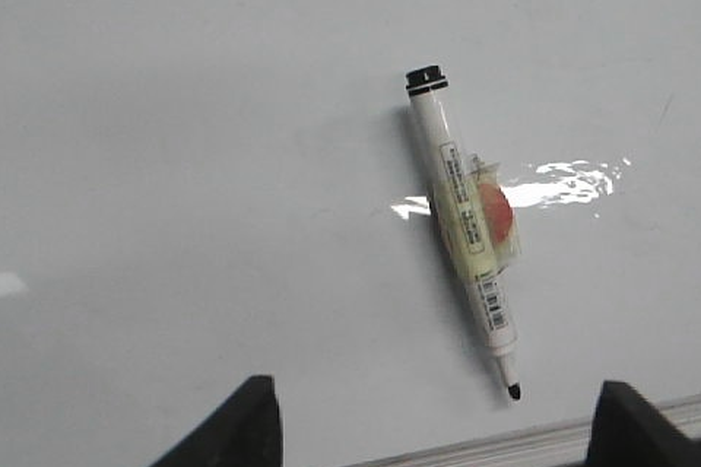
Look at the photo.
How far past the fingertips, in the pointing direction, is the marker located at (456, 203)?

Approximately 6.2 in.

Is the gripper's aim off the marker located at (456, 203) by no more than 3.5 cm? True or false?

true

